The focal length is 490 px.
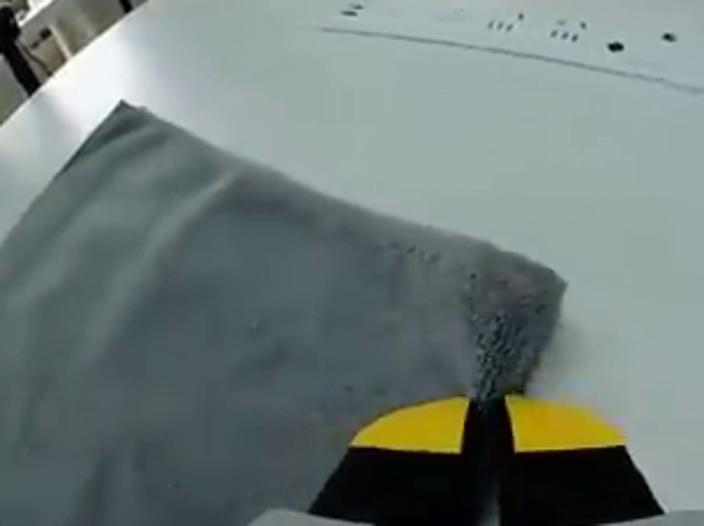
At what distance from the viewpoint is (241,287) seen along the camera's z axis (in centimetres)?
19.1

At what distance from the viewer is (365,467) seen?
88 millimetres

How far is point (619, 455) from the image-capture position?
79mm

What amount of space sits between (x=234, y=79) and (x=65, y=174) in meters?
0.148

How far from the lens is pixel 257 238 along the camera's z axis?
20.3cm

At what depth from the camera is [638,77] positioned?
0.640 ft

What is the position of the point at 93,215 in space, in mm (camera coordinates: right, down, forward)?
(-159, -21, 267)

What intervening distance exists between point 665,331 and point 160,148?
279 millimetres

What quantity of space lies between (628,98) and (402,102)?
11.4 centimetres

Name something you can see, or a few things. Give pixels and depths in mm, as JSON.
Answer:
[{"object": "towel", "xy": [174, 358], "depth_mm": 184}, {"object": "white power strip", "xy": [520, 40], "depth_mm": 244}]

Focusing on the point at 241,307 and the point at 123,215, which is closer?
the point at 241,307

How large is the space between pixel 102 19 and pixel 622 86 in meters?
2.413

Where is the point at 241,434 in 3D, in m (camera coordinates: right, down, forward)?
(-0.039, 0.058, 0.155)

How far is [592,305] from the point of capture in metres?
0.145

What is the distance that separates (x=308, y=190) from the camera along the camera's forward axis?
21.5 centimetres

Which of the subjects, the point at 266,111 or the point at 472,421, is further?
the point at 266,111

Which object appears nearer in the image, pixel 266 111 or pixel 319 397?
pixel 319 397

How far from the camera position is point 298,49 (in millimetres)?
323
